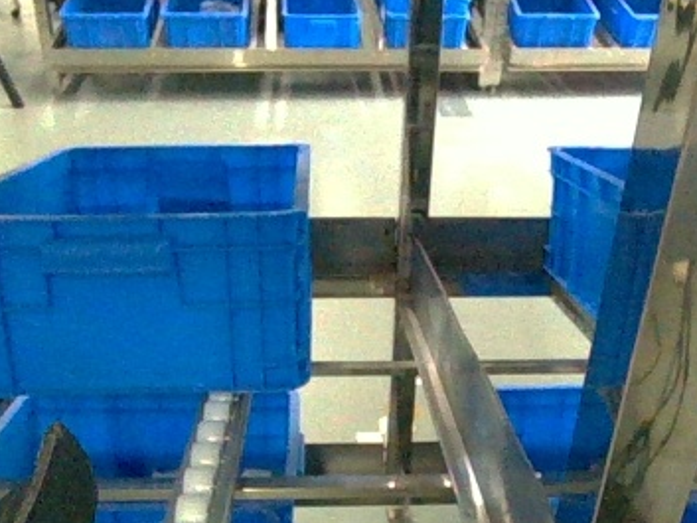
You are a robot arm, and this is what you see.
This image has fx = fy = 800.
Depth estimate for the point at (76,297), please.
65.6cm

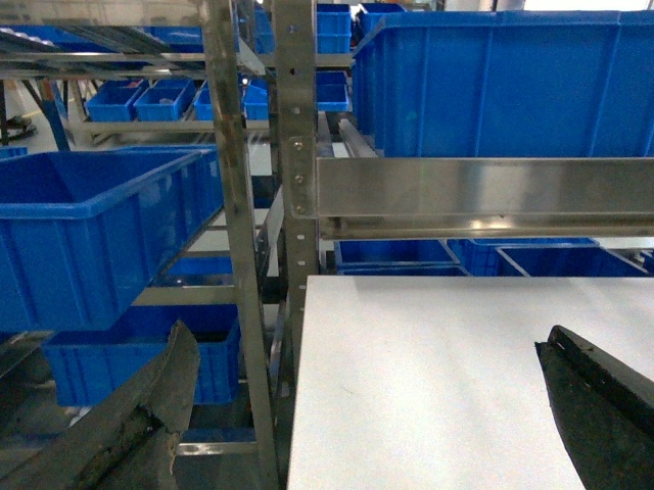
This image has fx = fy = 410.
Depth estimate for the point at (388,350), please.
46.3cm

